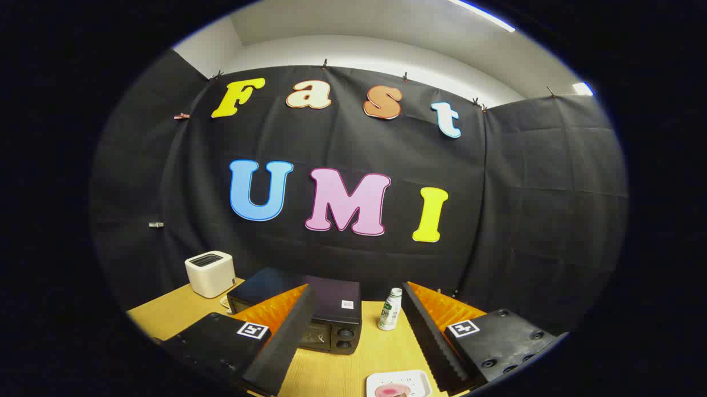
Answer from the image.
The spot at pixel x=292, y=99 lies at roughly 82.3 centimeters from the camera.
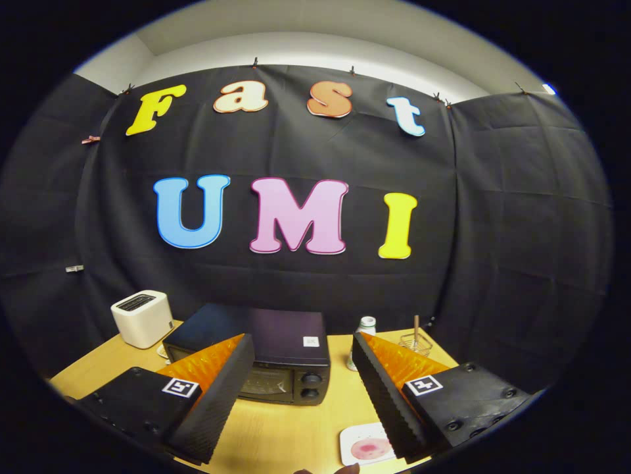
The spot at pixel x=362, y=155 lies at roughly 82.4 centimeters from the camera.
